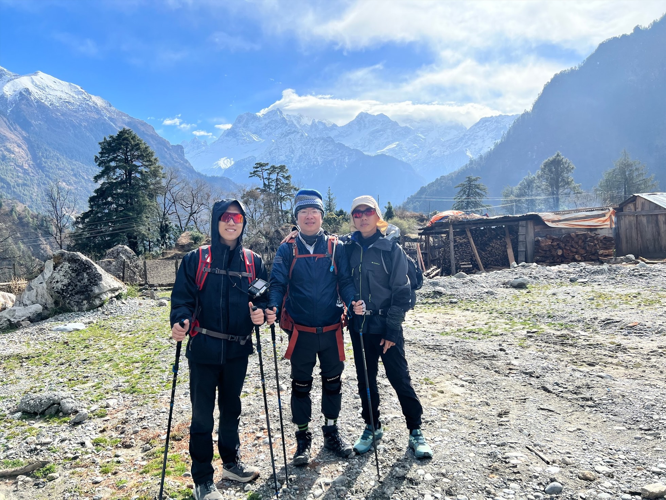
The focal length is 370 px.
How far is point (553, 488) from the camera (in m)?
2.777
